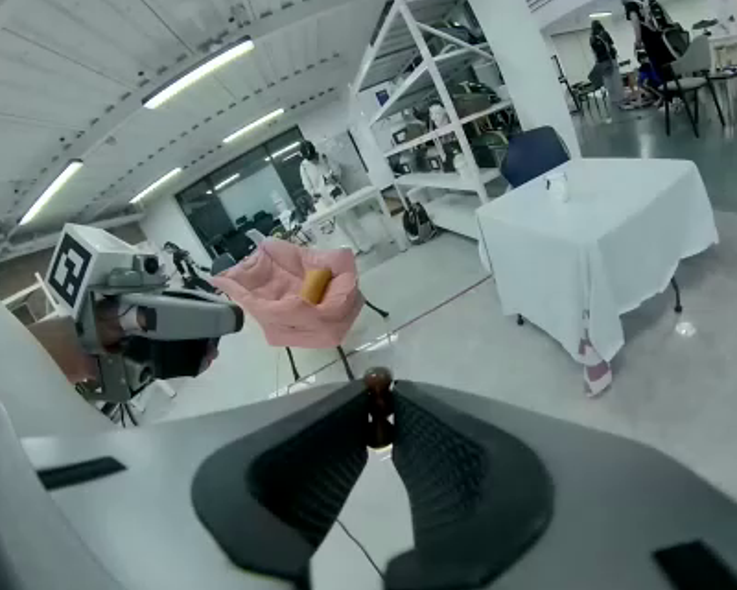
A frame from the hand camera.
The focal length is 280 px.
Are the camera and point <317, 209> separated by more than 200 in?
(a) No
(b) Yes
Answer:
a
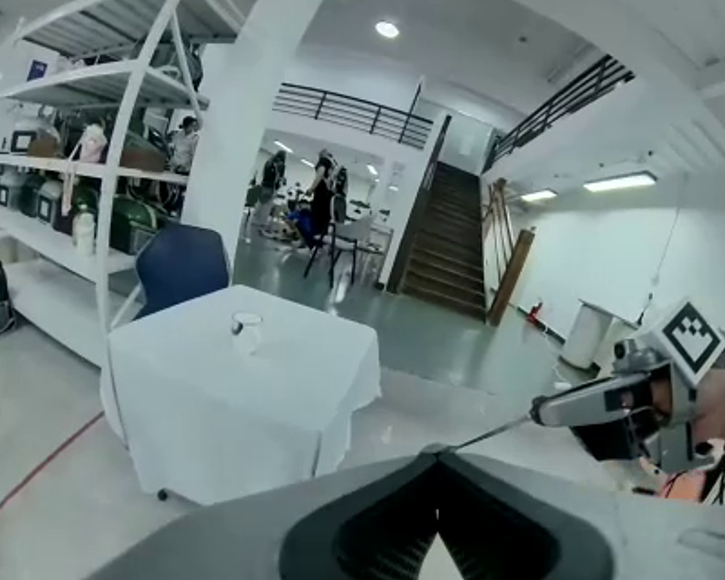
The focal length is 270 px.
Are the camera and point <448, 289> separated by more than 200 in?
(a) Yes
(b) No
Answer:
b
